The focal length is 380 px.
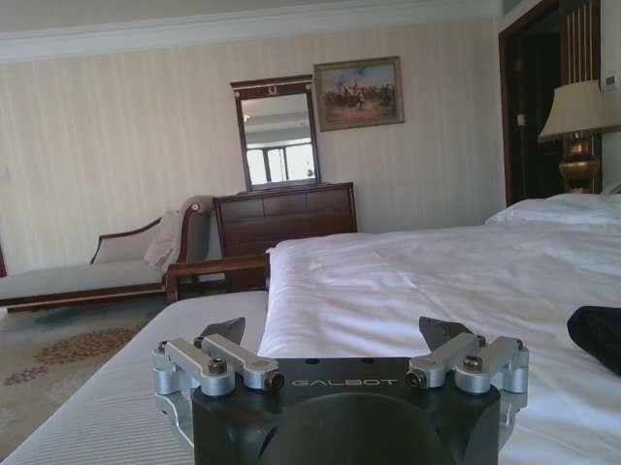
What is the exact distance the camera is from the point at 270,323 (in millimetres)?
775

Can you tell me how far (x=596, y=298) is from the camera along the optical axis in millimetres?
638

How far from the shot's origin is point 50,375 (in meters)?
2.083

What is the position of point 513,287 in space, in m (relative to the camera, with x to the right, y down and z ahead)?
(0.384, 0.095, 0.730)

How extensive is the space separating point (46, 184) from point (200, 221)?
1.631 meters

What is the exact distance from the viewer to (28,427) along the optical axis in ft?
5.199

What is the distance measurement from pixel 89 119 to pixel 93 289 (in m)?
1.613

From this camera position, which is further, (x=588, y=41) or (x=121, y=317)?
(x=121, y=317)

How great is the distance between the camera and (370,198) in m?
3.677

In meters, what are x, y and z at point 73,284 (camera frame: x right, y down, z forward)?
(-1.854, 0.360, 2.933)

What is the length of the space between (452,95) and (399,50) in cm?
65.5

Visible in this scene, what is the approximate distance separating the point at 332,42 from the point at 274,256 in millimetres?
2695

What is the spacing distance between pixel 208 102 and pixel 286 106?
28.53 inches

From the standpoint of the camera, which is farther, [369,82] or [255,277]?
[369,82]

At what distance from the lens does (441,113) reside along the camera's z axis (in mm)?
3629

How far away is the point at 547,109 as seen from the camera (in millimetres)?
3429

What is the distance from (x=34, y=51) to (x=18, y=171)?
107.7cm

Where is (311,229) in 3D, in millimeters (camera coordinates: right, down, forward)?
(-9, -73, 3202)

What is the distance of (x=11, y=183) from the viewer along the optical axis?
349.3 cm

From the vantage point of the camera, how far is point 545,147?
348.2cm

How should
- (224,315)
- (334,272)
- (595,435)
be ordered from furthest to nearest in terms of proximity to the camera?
(224,315)
(334,272)
(595,435)

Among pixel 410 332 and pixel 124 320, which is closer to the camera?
pixel 410 332

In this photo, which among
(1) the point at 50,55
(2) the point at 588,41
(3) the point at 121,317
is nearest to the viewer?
(2) the point at 588,41
